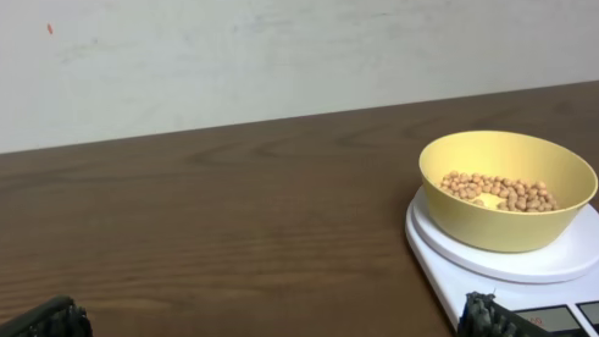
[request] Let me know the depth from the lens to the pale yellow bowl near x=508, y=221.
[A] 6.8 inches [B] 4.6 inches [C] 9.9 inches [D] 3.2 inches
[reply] C
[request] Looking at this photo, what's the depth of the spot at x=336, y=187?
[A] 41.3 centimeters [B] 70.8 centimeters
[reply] A
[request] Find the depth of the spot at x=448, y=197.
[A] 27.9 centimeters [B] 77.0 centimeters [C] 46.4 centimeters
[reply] A
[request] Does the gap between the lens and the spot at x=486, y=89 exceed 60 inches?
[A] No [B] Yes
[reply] A
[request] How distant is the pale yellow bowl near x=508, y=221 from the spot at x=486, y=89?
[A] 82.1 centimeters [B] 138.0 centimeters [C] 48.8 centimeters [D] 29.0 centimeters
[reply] C
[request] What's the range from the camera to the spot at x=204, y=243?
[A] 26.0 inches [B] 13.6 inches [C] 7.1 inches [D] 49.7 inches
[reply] B
